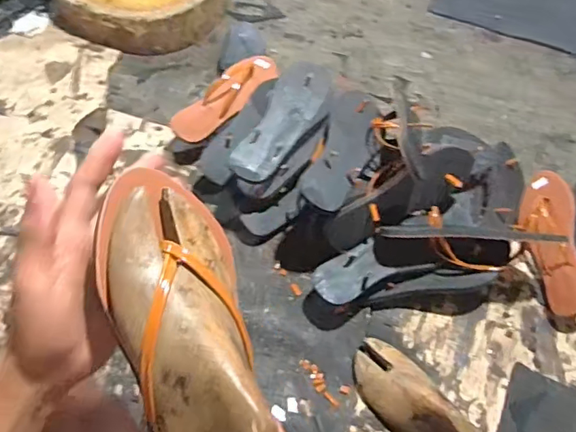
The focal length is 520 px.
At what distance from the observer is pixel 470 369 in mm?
737

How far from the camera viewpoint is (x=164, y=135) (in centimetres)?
96.1

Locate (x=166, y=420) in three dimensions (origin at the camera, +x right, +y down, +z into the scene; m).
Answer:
(-0.070, 0.118, 0.301)

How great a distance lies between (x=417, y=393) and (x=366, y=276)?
6.66 inches

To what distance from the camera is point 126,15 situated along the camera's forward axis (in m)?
1.022

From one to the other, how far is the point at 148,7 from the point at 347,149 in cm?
56.5

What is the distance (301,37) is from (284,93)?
1.099 ft

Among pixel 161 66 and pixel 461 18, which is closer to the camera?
pixel 161 66

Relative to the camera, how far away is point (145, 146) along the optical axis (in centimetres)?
93.1

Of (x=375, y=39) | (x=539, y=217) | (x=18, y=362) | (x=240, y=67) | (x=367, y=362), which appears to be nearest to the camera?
(x=18, y=362)

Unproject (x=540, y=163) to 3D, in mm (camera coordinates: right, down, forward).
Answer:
(487, -100, 1002)

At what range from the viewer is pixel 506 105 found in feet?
3.498

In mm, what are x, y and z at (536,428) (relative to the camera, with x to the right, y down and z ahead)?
(328, 281, 686)

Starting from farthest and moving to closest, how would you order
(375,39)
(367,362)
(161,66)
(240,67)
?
1. (375,39)
2. (161,66)
3. (240,67)
4. (367,362)

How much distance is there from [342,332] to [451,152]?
30.9 cm

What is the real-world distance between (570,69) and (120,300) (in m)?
1.111

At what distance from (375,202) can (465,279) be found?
18.1cm

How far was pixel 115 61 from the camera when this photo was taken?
1055 millimetres

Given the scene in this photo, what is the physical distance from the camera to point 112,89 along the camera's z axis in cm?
102.2

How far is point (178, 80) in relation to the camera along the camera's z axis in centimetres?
104.2

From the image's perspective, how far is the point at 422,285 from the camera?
2.550 ft

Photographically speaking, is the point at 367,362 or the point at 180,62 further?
the point at 180,62

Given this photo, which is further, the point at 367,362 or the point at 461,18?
the point at 461,18
